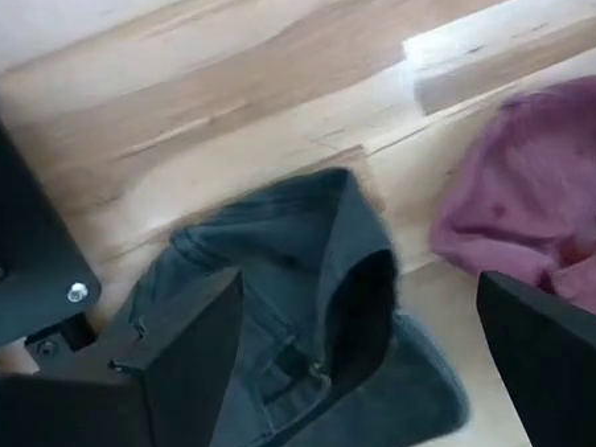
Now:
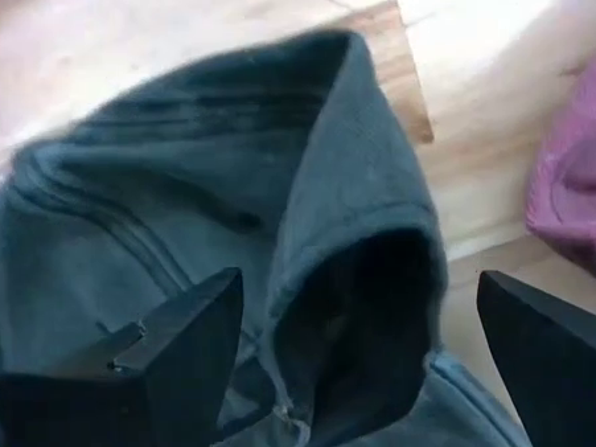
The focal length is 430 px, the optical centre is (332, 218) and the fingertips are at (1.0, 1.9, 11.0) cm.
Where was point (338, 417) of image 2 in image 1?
[346, 370]
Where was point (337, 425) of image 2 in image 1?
[347, 377]
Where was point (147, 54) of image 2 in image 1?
[235, 177]
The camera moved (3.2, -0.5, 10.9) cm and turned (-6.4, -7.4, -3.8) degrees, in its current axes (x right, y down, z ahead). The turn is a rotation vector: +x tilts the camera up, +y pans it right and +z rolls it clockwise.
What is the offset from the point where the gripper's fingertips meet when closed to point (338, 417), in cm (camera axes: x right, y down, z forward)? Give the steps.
Same point in image 1: (346, 370)
Lens distortion: small
With the camera's turn undone = (346, 370) rotated by (6.4, 7.4, 3.8) degrees = (392, 322)
Shift in y = 322 − 417 = -95 px
Pixels from centre = 322 − 218 = 104 px
Depth = (focal length × move down − pixels from centre × move ahead) / shift = (430 × (-0.5) − 104 × 10.9) / (-95) = (-215 − 1133.6) / (-95) = -1348.6 / (-95) = 14.2 cm
Right of the camera = (x − centre x) × depth / focal length = (338 − 332) × 14.2 / 430 = 0.2 cm
Down from the camera = (y − centre y) × depth / focal length = (417 − 218) × 14.2 / 430 = 6.6 cm
Offset = (right, down, depth) − fingertips = (0.2, 6.6, 14.2) − (1.0, 1.9, 11.0) = (-0.8, 4.7, 3.2) cm
Between the fingers? no
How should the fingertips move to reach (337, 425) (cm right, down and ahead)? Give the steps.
Same point in image 1: (347, 377)
Lens distortion: small
With the camera's turn undone = (347, 377) rotated by (6.4, 7.4, 3.8) degrees = (393, 328)
Shift in y = 328 − 425 = -97 px
Pixels from centre = 328 − 218 = 110 px
Depth = (focal length × move down − pixels from centre × move ahead) / shift = (430 × (-0.5) − 110 × 10.9) / (-97) = (-215 − 1199) / (-97) = -1414 / (-97) = 14.6 cm
Right of the camera = (x − centre x) × depth / focal length = (337 − 332) × 14.6 / 430 = 0.2 cm
Down from the camera = (y − centre y) × depth / focal length = (425 − 218) × 14.6 / 430 = 7.0 cm
Offset = (right, down, depth) − fingertips = (0.2, 7.0, 14.6) − (1.0, 1.9, 11.0) = (-0.8, 5.1, 3.6) cm
Between the fingers? no
